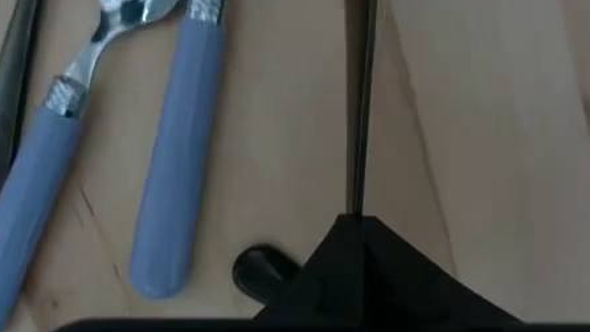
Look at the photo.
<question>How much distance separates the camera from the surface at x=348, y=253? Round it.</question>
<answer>Roughly 8cm from the viewpoint.</answer>
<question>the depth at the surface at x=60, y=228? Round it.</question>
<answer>14cm from the camera.</answer>
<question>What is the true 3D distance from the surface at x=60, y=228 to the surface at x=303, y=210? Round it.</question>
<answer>The distance is about 8cm.</answer>
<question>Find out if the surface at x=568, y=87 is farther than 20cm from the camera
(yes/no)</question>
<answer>No.</answer>
